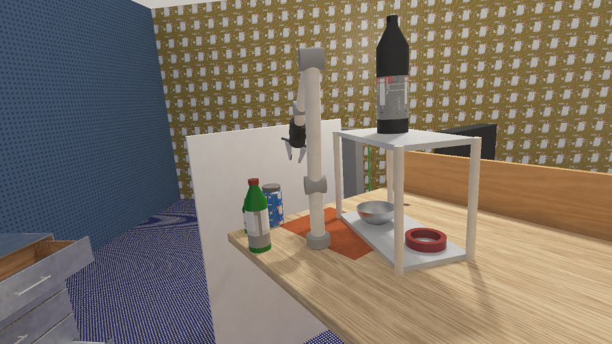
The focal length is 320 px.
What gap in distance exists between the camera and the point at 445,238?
2.704ft

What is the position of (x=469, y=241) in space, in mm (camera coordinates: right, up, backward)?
(396, -169, -775)

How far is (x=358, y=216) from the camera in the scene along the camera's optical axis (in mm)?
1083

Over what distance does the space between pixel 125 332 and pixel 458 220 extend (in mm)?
1953

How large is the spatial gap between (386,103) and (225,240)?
0.90 metres

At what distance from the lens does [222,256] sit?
1.38 meters

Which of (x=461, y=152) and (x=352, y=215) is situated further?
(x=461, y=152)

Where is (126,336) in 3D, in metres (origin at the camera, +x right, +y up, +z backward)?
(-1.042, -0.954, -1.861)

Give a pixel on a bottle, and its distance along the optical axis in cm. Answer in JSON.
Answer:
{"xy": [392, 80], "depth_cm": 85.6}

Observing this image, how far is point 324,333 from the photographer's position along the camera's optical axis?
1780mm

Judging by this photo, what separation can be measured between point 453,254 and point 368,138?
0.35m

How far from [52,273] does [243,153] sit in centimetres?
93.5

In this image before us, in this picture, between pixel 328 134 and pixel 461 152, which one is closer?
pixel 328 134

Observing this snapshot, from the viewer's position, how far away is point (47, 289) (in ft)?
4.30

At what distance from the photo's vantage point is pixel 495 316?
1.930 feet

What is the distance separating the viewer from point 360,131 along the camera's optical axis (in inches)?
39.59

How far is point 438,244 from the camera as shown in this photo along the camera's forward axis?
802mm

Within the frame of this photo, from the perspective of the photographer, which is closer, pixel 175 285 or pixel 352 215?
pixel 352 215

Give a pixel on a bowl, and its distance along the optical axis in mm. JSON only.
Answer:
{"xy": [376, 209], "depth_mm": 1068}
